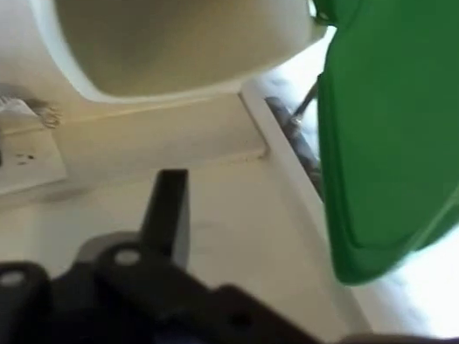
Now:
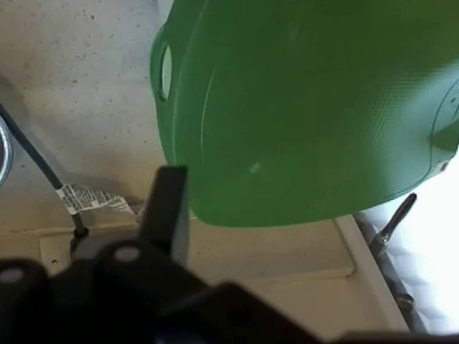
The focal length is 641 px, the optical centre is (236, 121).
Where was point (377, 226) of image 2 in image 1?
[290, 108]
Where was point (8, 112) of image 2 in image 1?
out of view
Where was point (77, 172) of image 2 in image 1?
out of view
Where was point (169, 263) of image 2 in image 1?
on the gripper
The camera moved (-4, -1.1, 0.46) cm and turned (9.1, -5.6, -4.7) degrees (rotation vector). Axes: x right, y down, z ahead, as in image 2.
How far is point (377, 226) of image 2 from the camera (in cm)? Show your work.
Same point in image 1: (290, 108)
Lens distortion: small
With the camera's turn undone = (290, 108) rotated by (-9.1, 5.6, 4.7) degrees = (351, 218)
Parallax in x = 351 − 377 = -26 px
Pixels from centre = 351 − 236 = 115 px
Depth = (focal length × move right − pixels from centre × move ahead) ÷ parallax = (641 × (-4) − 115 × 0.46) ÷ (-26) = (-2564 − 52.9) ÷ (-26) = -2616.9 ÷ (-26) = 100.7 cm
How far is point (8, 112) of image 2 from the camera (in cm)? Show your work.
Same point in image 1: out of view, so can't triangulate
Depth ≈ 63.5 cm
